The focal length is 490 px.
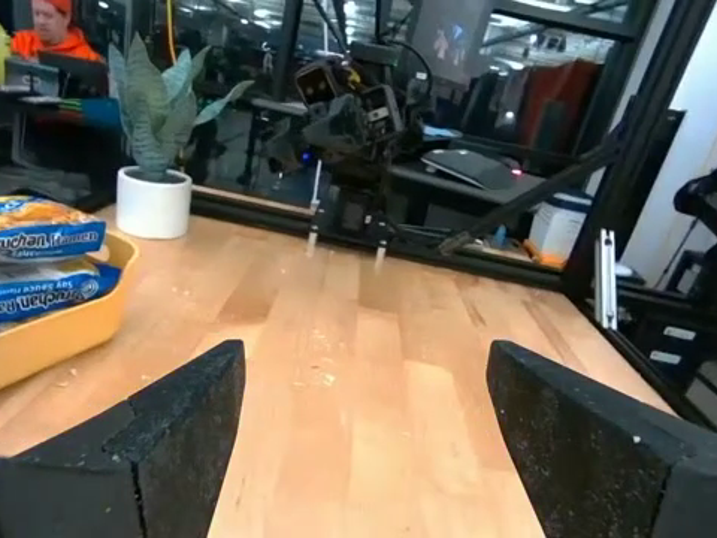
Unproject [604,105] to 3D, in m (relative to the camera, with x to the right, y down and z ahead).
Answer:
(1.501, -1.005, 3.093)

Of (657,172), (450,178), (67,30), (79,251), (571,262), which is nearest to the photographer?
(79,251)

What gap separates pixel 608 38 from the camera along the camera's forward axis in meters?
3.002

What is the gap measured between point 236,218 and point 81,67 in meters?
1.947

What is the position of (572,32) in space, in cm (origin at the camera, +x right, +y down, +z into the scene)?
(128.5, -142.8, 302.4)

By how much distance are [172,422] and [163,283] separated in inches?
19.05

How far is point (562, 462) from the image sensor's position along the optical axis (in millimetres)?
81

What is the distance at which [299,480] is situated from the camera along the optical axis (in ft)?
0.995

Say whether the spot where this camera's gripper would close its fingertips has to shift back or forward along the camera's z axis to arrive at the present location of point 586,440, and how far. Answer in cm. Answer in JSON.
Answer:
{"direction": "back", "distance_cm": 3.5}

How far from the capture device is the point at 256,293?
1.775ft

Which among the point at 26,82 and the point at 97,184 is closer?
the point at 26,82

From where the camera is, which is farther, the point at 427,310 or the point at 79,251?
the point at 427,310

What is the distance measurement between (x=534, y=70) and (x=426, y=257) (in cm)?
282.5

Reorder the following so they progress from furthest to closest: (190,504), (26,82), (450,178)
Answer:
(26,82), (450,178), (190,504)

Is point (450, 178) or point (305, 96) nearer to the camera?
point (305, 96)

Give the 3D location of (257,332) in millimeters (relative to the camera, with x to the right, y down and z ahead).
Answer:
(-98, 61, 460)

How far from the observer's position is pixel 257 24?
2731mm

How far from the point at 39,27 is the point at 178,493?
3218 millimetres

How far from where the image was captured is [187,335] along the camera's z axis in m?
0.425

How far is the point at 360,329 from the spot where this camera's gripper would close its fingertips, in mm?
410

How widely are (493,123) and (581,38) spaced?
67.9 cm

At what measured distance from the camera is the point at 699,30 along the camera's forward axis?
0.652 meters

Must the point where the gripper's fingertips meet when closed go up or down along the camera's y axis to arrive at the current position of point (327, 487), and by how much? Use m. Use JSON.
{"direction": "down", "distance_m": 0.118}

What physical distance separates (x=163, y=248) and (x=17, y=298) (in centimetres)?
30.2

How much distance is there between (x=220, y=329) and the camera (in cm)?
45.0

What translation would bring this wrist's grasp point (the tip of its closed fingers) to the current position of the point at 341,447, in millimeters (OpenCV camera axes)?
(-14, 106, 231)

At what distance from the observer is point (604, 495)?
7.2 centimetres
